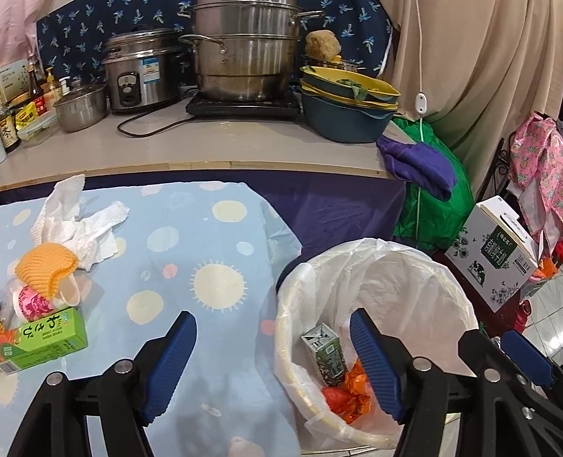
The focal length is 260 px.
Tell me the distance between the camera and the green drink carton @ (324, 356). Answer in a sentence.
The green drink carton @ (324, 356) lies at roughly 35.6 centimetres from the camera.
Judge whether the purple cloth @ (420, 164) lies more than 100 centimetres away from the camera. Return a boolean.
False
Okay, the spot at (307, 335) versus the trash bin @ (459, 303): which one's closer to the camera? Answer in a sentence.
Measured from the camera, the closer of the spot at (307, 335) and the trash bin @ (459, 303) is the trash bin @ (459, 303).
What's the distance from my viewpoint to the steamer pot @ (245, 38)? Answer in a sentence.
The z-distance from the camera to the steamer pot @ (245, 38) is 46.5 centimetres.
